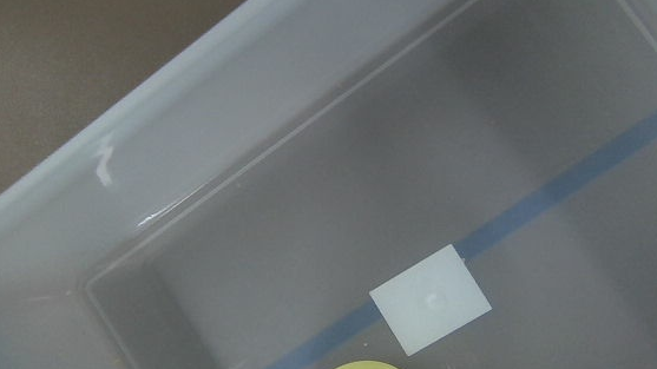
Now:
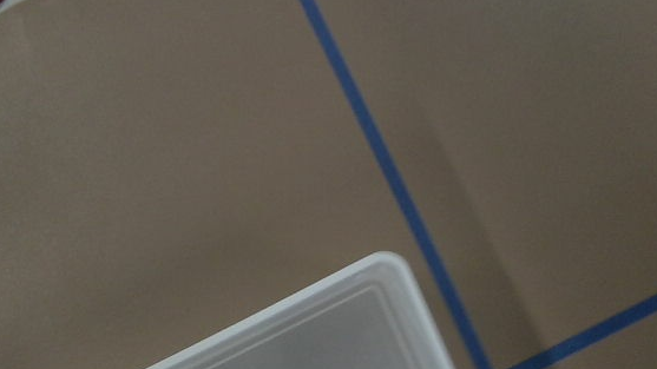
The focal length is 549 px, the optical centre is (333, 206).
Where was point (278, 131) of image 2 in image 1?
out of view
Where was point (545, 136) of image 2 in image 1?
out of view
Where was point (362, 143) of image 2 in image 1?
out of view
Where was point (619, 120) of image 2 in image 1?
out of view
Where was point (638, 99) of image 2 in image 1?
out of view
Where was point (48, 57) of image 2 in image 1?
out of view
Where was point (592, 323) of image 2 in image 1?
out of view
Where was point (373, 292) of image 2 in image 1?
out of view
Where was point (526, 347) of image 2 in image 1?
out of view
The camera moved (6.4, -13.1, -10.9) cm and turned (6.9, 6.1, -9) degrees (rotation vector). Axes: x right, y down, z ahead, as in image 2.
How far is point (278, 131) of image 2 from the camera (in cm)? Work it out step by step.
In image 1: out of view, so can't triangulate
Depth ≈ 39.7 cm
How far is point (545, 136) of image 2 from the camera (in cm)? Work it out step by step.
In image 1: out of view, so can't triangulate
Depth ≈ 38.6 cm
